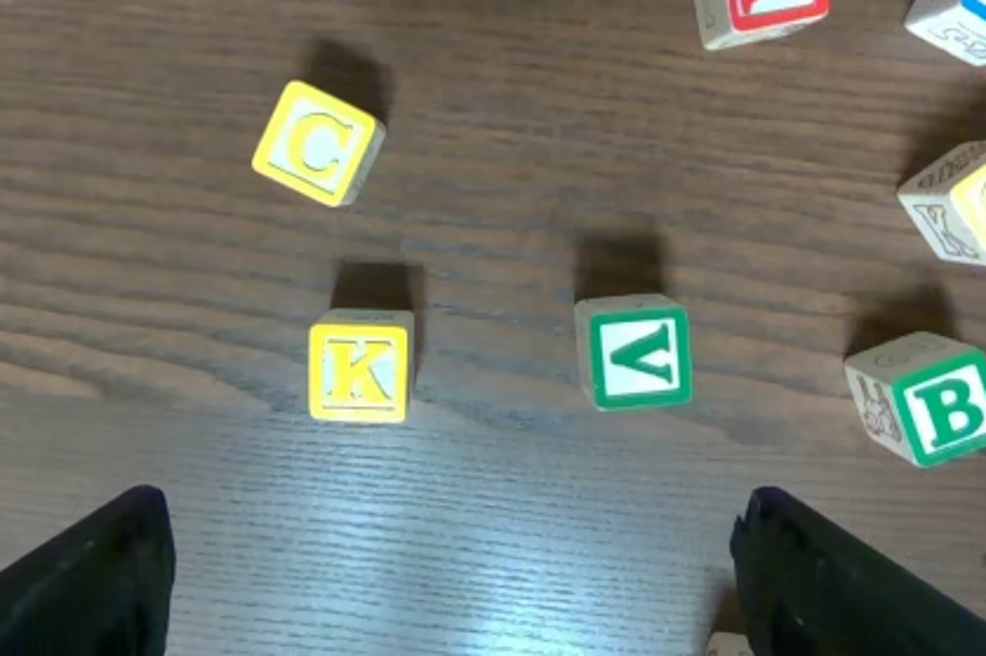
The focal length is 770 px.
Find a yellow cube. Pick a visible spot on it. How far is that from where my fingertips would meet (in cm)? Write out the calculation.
Where the fingertips would meet: at (440, 532), depth ≈ 9.5 cm
Yellow cube: at (318, 144), depth ≈ 22.9 cm
Ahead = object depth − fingertip depth = 22.9 − 9.5 = 13.4 cm
Right of the fingertips ≈ -3.8 cm
Down from the fingertips ≈ -6.9 cm
Straight-line distance = √(ahead² + right² + down²) = √(13.4² + (-3.8)² + (-6.9)²) = 15.5 cm
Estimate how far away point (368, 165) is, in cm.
24.8
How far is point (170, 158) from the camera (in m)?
0.26
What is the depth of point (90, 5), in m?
0.26
